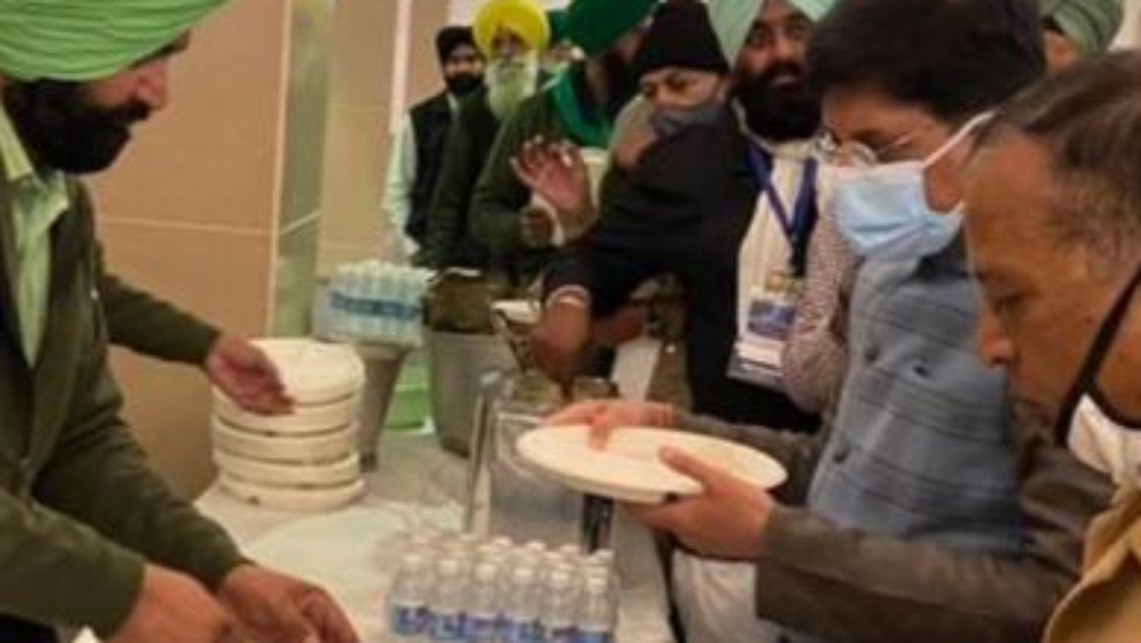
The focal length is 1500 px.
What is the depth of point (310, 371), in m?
2.106
